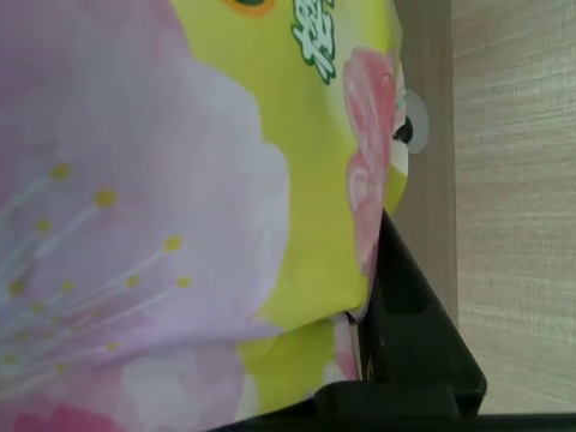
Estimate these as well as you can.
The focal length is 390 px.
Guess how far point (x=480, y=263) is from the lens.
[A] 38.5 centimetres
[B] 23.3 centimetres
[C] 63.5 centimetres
[A] 38.5 centimetres
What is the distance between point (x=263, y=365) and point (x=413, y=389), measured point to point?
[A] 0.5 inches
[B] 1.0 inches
[B] 1.0 inches
